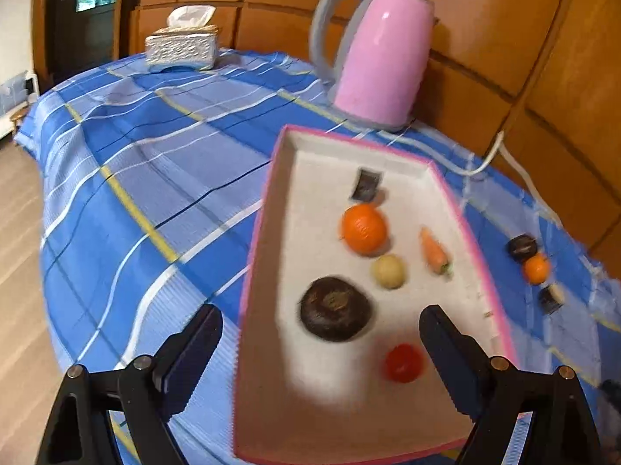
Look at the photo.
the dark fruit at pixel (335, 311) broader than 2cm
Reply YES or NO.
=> YES
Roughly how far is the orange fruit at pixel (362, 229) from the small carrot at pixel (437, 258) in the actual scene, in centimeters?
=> Around 7.6cm.
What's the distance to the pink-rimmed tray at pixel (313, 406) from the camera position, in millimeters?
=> It's roughly 129mm from the lens.
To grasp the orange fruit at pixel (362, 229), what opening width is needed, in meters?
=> Just about 0.038m.
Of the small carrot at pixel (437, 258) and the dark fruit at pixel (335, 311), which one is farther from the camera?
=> The small carrot is further.
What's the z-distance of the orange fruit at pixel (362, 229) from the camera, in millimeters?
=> Its depth is about 196mm.
